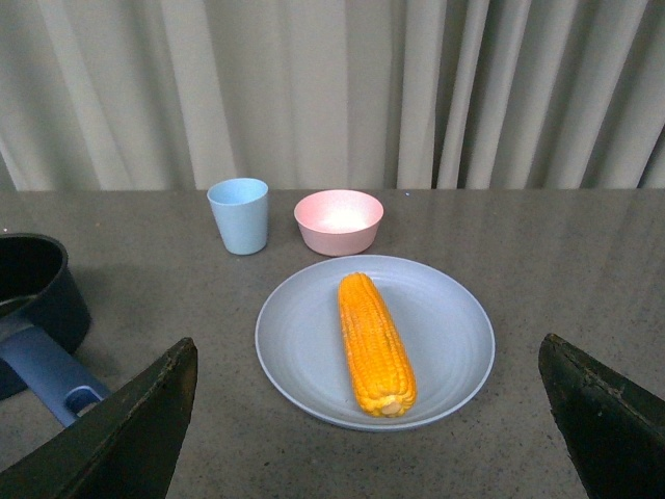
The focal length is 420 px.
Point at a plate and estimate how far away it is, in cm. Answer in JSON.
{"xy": [442, 322], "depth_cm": 42.3}
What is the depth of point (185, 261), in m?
0.54
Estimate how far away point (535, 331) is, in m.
0.42
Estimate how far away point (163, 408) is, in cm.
8.1
